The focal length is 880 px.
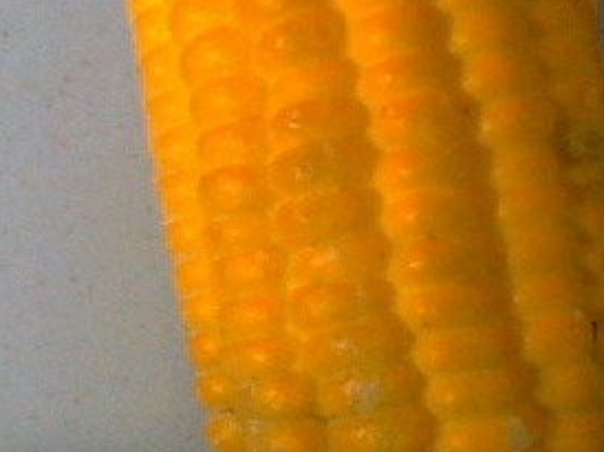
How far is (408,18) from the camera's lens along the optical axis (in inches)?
2.77

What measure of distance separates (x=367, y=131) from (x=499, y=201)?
0.012 m

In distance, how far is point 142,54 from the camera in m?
0.080

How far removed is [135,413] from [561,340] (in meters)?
0.066

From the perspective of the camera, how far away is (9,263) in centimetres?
11.9

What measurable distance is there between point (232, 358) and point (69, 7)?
69 millimetres

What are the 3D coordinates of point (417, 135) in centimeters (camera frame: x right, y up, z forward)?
(0.9, 0.7, 6.9)

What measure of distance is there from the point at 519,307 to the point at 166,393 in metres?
0.061

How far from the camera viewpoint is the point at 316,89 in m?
0.070

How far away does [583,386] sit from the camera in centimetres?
6.9

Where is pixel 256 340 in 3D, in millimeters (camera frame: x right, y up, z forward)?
(-4, -9, 72)

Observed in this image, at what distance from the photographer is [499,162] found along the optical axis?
70 mm

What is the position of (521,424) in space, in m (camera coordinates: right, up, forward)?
(0.017, -0.016, 0.067)

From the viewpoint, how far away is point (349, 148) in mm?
69

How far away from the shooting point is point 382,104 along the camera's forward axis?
0.228 feet

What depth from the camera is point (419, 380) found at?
0.068 metres

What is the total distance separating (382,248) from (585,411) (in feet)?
0.070
